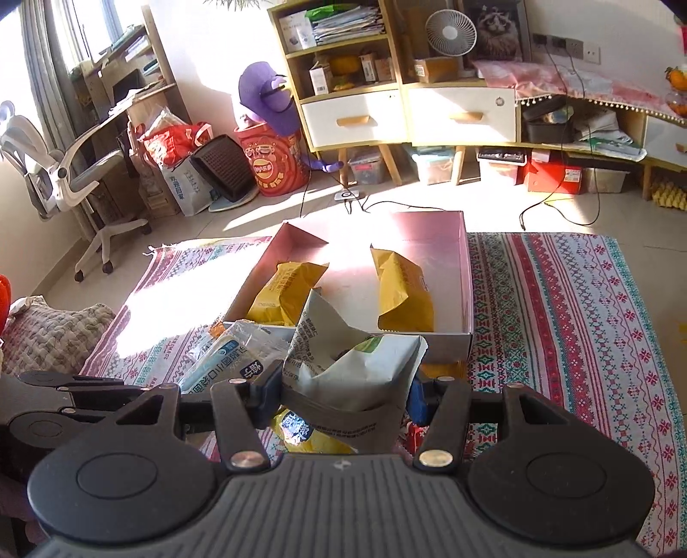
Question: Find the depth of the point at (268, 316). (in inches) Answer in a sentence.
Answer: The point at (268, 316) lies at roughly 13.0 inches from the camera.

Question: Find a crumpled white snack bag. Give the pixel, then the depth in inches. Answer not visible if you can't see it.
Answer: (357, 369), 4.7 inches

